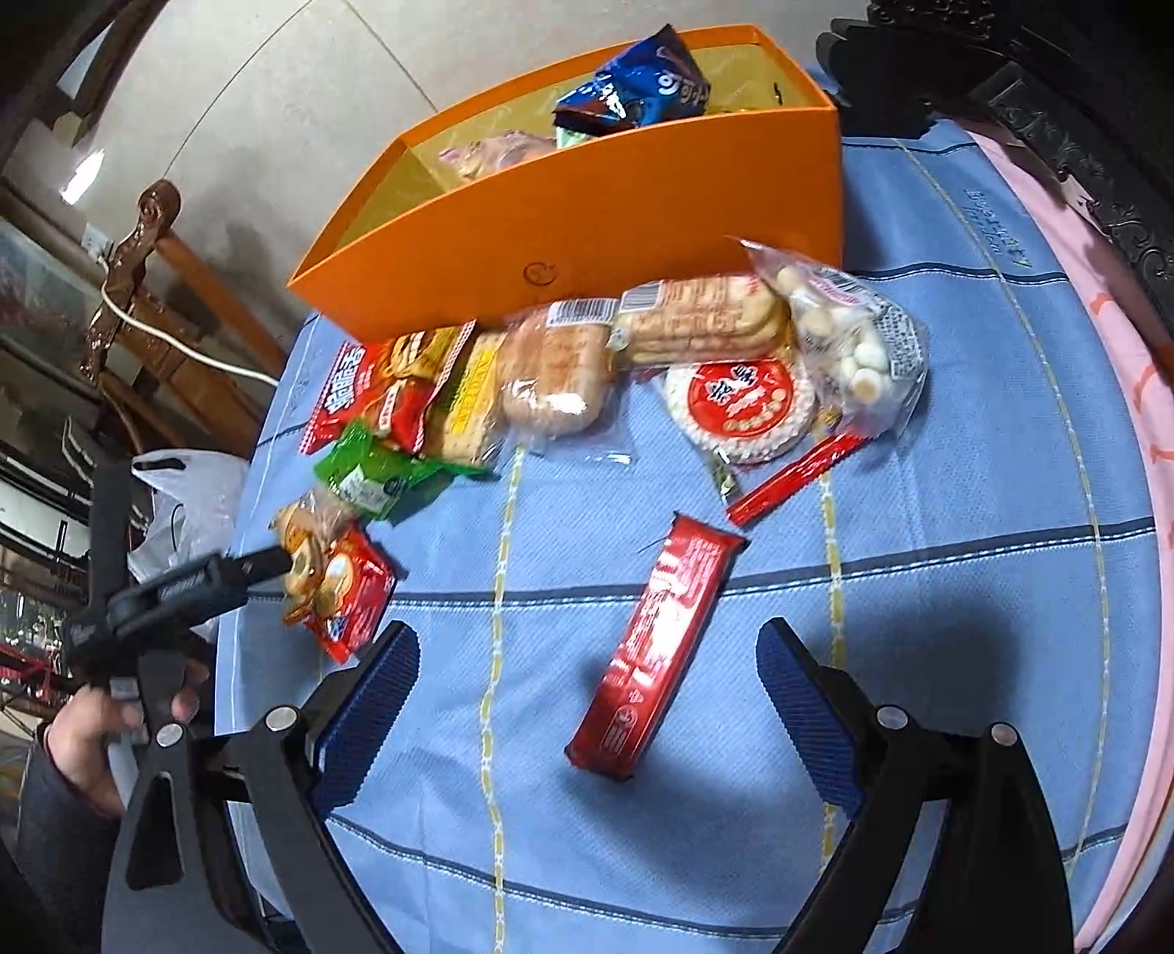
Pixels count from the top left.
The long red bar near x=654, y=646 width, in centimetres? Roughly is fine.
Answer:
approximately 3 centimetres
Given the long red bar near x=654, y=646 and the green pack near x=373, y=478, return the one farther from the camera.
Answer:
the green pack
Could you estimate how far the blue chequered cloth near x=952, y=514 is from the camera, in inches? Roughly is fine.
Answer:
approximately 6 inches
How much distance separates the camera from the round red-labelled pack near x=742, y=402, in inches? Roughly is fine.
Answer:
approximately 7 inches
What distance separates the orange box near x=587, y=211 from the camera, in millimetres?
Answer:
approximately 174 millimetres
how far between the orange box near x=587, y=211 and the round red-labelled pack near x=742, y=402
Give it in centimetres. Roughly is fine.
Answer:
approximately 11 centimetres
